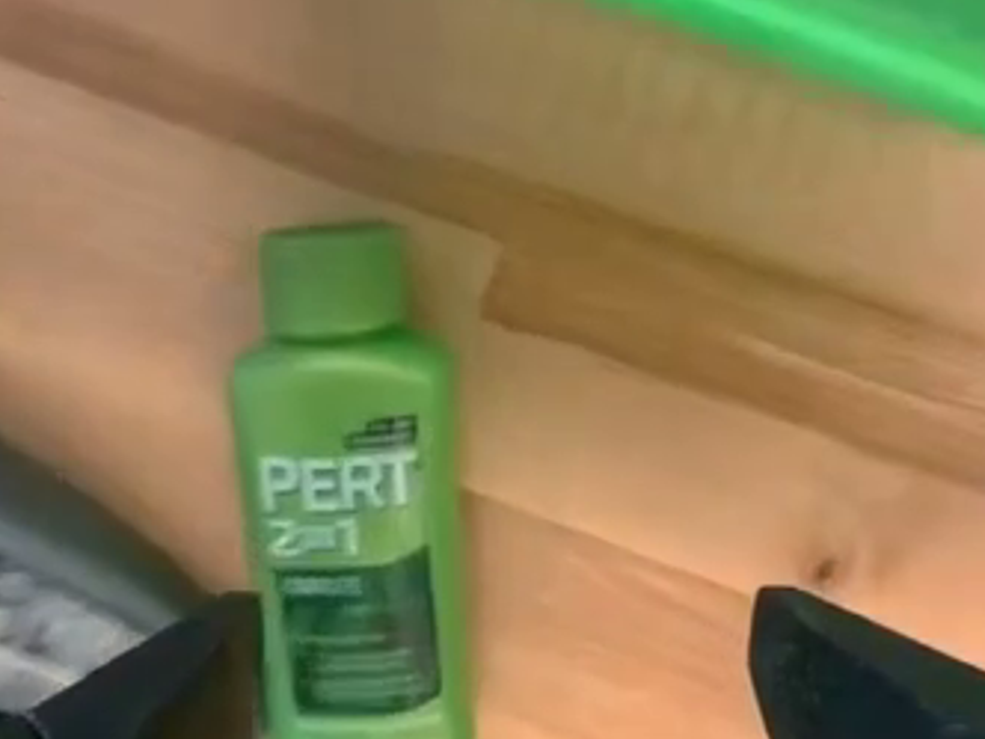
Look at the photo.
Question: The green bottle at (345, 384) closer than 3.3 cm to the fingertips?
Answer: no

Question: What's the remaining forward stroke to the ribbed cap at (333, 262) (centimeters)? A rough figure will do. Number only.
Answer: 5

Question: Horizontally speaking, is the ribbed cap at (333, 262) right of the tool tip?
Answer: no

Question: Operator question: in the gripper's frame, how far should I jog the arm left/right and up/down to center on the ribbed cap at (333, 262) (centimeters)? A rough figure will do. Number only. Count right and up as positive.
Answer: (-3, 4)

